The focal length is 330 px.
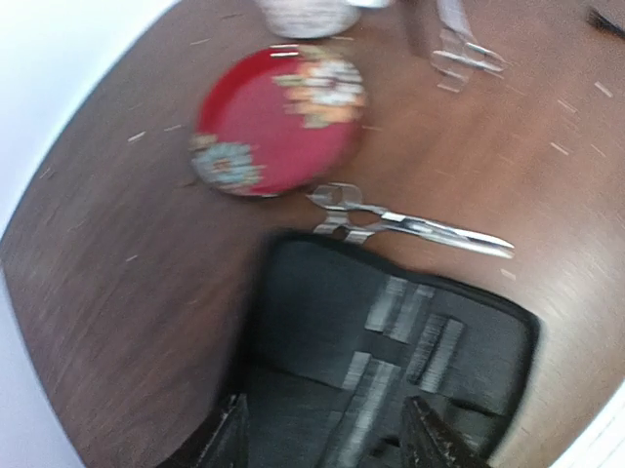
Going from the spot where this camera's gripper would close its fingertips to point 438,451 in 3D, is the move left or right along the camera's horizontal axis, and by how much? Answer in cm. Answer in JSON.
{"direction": "right", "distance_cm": 2.5}

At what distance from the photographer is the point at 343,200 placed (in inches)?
10.22

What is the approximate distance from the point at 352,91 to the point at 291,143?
0.07m

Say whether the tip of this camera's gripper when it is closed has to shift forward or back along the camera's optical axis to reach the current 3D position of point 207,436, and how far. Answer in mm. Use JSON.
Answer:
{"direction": "back", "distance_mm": 26}

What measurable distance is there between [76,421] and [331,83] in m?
0.49

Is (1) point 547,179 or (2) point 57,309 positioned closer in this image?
(1) point 547,179

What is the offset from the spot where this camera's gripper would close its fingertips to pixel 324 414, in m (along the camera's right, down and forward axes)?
(0.002, 0.075, 0.129)

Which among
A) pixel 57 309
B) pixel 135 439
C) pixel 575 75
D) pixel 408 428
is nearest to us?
pixel 408 428

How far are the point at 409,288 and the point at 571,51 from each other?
302mm

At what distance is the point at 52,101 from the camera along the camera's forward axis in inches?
13.92

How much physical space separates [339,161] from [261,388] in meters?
0.19

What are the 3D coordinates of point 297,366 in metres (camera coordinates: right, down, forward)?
(-0.017, 0.088, 0.224)

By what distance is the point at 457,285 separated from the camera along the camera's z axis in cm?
21.9

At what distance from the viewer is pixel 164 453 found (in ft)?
0.85

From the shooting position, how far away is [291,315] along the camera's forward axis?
8.92 inches

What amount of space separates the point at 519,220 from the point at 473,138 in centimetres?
7.7

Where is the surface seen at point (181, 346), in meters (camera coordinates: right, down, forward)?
(-0.128, 0.095, 0.273)

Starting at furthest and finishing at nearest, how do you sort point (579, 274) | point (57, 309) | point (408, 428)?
point (57, 309) → point (579, 274) → point (408, 428)

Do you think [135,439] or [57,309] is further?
[57,309]

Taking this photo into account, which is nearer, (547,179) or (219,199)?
(547,179)

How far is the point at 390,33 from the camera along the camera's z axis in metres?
0.28

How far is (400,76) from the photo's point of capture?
0.27 m

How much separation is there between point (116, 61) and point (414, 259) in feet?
1.61

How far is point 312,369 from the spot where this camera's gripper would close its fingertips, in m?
0.14

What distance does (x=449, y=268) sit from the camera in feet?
0.76

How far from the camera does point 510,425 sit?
0.18 meters

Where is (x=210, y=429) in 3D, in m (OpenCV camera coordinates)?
(-0.028, 0.046, 0.070)
